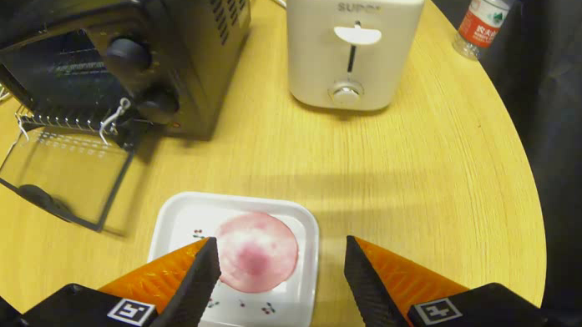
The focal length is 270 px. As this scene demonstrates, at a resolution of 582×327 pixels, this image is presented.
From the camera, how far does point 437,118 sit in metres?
0.301

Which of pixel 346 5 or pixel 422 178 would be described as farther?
pixel 422 178

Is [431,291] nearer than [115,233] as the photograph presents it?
Yes

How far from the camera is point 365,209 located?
0.246 meters

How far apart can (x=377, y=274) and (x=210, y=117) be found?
23.1 cm

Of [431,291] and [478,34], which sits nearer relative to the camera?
[431,291]

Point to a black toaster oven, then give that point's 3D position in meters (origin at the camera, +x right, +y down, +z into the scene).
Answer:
(139, 37), at (-0.110, -0.101, 0.150)

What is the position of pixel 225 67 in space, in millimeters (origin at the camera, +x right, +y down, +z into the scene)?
(-78, -129, 292)

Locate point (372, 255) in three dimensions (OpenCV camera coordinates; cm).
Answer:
(4.0, 5.4, 12.3)

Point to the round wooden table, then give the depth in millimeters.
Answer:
(414,178), 260 millimeters

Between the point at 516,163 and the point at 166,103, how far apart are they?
0.414 meters

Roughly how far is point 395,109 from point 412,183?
0.364 feet

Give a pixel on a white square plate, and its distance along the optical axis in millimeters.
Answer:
(289, 320), 189 millimeters

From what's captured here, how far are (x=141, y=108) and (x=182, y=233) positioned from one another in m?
0.140

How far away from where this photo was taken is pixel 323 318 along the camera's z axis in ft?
0.620

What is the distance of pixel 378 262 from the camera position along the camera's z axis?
0.117 m

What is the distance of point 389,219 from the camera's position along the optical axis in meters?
0.239

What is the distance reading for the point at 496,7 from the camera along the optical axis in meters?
0.246

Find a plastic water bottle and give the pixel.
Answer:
(486, 7)

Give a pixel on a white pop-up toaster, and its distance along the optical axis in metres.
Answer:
(351, 32), 0.196 metres

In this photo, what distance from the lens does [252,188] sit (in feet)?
0.858

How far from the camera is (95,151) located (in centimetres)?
28.3
